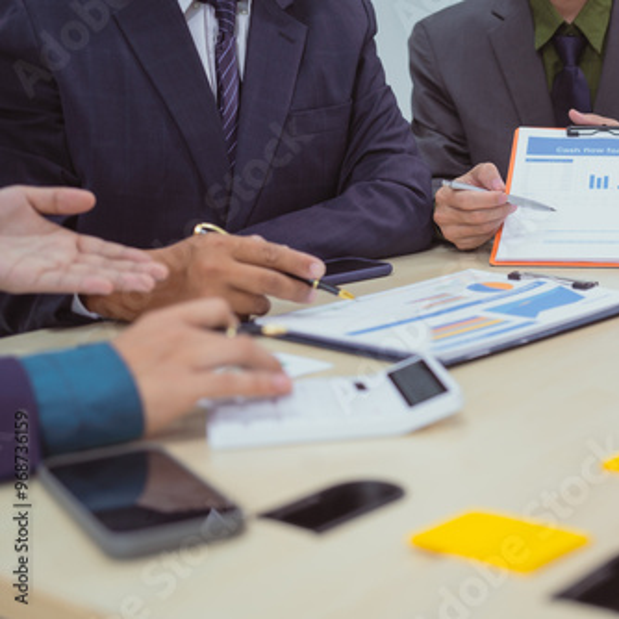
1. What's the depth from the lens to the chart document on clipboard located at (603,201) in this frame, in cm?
around 169.0 cm
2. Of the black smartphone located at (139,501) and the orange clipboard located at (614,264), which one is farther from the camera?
the orange clipboard
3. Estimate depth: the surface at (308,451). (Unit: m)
around 1.120 m
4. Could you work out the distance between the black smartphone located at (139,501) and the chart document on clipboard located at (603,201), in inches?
around 31.1 in
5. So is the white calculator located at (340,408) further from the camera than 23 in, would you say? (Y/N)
Y
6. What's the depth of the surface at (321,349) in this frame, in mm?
around 1320 mm
